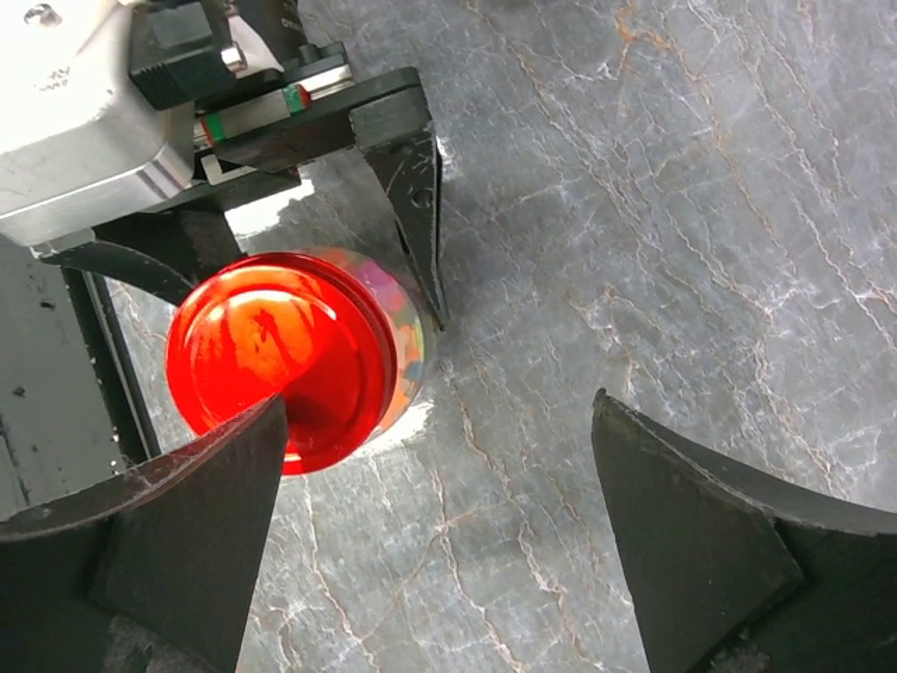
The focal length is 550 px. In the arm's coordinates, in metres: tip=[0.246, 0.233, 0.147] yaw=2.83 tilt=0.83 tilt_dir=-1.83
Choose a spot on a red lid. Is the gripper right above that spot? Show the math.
Red lid: at (282, 323)
Going straight down, the gripper lands at: (455, 369)
Error right in the image ≈ -0.043 m
Error up in the image ≈ 0.025 m
Image right, in the arm's axes = (cos(yaw), sin(yaw)) = (cos(2.83), sin(2.83)) = (-0.952, 0.307)
Image up, in the arm's axes = (-sin(yaw), cos(yaw)) = (-0.307, -0.952)
Move = error right * image right + error up * image up = -0.043 * (-0.952, 0.307) + 0.025 * (-0.307, -0.952) = (0.033, -0.037) m
New position = tip + move = (0.246, 0.233) + (0.033, -0.037) = (0.279, 0.196) m
Distance to move = sqrt(0.033^2 + (-0.037)^2) = 0.050 m
Lined up (within 0.02 m)? 0.050 >= 0.02, so no
